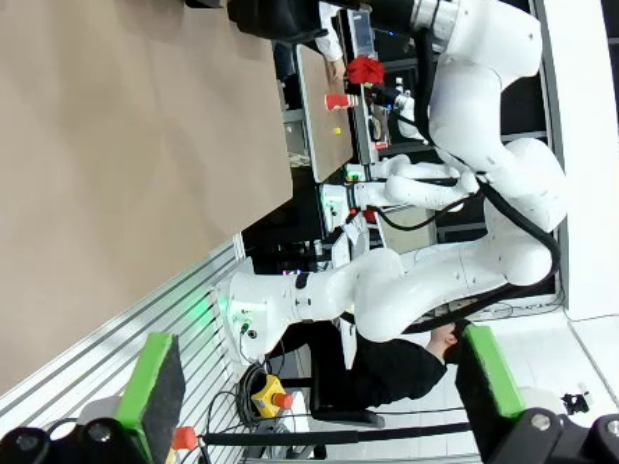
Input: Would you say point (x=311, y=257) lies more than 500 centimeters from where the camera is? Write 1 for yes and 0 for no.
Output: 0
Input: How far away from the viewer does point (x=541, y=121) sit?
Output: 396.2 centimeters, roughly.
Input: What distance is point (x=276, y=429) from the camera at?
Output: I'd estimate 117.8 centimeters.
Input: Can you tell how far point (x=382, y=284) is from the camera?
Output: 100.1 centimeters, roughly.
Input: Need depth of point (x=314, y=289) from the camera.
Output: That's 108.5 centimeters.
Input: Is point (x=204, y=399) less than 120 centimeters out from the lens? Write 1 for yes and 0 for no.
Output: 1
